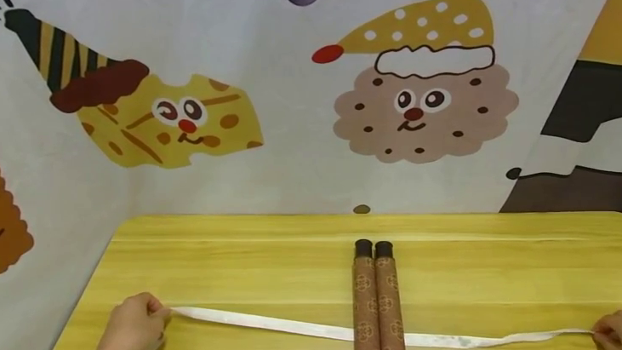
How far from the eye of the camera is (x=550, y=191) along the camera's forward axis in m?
0.722

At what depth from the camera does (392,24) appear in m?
0.480

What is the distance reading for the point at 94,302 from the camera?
659 mm

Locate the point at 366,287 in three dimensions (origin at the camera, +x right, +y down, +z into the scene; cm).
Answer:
(8.9, 19.7, 63.2)

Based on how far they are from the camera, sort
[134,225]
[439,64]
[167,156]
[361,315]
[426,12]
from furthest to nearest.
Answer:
[134,225] → [167,156] → [361,315] → [439,64] → [426,12]

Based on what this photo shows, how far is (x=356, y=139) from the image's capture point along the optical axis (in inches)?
24.97

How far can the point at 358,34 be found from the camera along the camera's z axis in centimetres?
49.2

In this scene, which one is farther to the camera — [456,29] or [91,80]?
[91,80]

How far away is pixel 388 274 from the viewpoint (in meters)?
0.647

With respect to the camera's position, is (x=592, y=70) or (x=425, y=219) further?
(x=425, y=219)

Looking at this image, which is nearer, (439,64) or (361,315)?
(439,64)

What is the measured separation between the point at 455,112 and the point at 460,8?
0.579 ft

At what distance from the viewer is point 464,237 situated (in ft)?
2.417

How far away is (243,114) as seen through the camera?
593 millimetres

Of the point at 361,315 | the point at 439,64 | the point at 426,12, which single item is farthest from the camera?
the point at 361,315

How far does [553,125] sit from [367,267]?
1.273 feet

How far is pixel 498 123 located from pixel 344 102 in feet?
0.802

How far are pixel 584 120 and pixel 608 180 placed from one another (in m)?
0.206

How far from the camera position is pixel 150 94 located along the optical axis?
22.63 inches

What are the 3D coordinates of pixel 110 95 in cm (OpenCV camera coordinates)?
(-28.0, -12.3, 57.2)

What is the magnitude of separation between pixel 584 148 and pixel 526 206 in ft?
0.537

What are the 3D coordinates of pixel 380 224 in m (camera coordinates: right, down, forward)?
(0.137, 0.106, 0.771)

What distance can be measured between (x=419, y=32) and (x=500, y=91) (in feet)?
0.538
